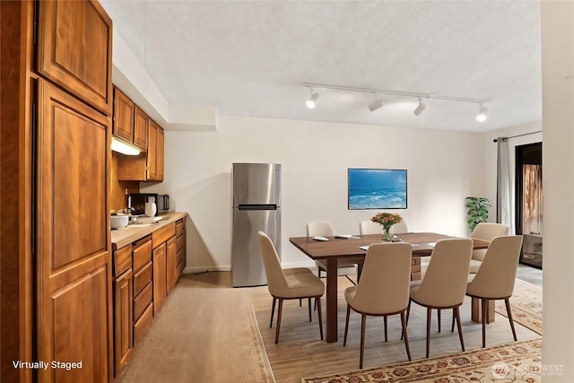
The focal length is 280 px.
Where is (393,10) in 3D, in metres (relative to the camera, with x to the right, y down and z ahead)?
(0.71, -1.21, 1.89)

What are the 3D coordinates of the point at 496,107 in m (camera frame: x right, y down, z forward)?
(3.00, -1.21, 4.06)

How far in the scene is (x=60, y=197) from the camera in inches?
43.9

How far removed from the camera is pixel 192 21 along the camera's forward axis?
6.67ft

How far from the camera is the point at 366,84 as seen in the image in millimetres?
3230

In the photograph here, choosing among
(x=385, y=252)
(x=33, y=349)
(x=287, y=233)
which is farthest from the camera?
(x=287, y=233)

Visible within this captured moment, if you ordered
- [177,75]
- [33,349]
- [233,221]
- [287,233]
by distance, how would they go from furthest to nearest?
[287,233] → [233,221] → [177,75] → [33,349]

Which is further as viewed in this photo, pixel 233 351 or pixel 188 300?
pixel 188 300

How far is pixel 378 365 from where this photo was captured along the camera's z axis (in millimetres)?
2098

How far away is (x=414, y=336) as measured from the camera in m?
2.53

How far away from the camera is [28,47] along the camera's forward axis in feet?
3.14

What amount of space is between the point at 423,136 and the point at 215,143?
154 inches

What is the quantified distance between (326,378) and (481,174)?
5540 millimetres

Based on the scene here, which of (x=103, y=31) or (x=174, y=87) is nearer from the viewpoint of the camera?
(x=103, y=31)

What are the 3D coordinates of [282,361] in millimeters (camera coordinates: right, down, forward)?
(-38, 1301, 2176)

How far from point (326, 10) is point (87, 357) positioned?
2392 mm

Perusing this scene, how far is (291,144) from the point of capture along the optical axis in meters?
4.83

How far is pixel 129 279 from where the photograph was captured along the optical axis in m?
2.05

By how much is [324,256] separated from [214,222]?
268 centimetres

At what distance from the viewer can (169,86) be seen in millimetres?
3355

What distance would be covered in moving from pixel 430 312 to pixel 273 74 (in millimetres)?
2617

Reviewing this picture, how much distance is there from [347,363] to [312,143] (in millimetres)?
3508

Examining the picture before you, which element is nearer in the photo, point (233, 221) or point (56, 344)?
point (56, 344)
